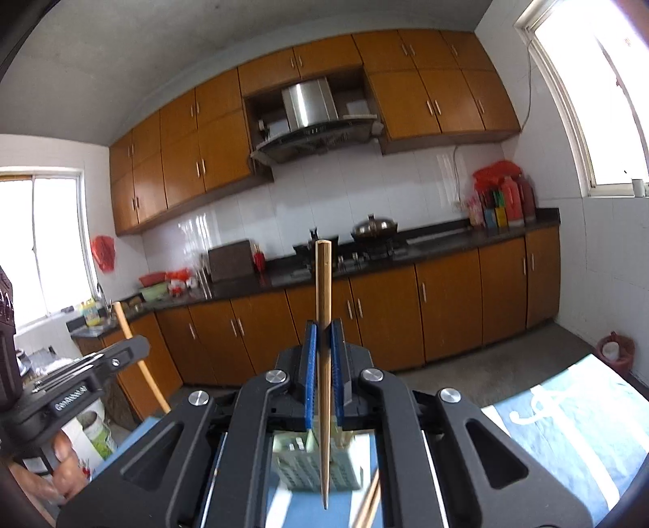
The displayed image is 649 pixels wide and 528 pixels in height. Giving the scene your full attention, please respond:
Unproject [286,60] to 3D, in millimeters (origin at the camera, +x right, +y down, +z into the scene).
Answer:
(-283, -1513, 1400)

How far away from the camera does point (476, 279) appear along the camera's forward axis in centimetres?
131.1

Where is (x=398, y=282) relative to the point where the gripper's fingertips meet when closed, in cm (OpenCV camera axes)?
(41.7, 6.6, 124.7)

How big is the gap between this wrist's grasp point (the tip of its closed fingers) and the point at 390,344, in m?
1.456

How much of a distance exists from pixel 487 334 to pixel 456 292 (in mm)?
425

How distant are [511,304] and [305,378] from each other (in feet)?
5.761

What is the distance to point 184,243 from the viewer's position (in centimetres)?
215.8

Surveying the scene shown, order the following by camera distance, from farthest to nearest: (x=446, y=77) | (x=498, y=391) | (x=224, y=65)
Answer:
(x=224, y=65) → (x=446, y=77) → (x=498, y=391)

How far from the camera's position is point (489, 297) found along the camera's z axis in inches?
51.83

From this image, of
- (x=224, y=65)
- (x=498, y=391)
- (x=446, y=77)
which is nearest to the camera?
(x=498, y=391)

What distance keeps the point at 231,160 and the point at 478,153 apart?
1975 millimetres

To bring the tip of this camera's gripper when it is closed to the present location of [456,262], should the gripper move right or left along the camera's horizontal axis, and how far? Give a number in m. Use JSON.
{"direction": "right", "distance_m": 0.769}

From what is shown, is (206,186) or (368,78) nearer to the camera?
(368,78)

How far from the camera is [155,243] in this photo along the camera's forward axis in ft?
7.267

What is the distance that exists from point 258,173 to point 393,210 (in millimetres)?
1047

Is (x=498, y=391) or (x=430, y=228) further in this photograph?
(x=430, y=228)

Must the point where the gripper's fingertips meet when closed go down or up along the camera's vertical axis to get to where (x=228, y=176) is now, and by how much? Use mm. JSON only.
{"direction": "up", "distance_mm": 650}

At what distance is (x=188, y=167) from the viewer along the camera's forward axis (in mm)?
1628

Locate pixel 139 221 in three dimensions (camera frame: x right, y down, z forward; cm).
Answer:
(-164.8, -37.4, 177.5)

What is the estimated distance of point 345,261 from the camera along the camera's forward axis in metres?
1.577

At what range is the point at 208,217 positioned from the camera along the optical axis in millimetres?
2081

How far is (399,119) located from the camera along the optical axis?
1.402 metres

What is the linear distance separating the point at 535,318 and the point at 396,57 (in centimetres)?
213.2

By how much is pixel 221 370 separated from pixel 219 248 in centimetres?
101.8

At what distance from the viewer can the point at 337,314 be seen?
1.456 metres

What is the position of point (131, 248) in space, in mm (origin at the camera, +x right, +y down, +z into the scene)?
(-2026, -163, 2064)

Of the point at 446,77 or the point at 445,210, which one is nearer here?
the point at 446,77
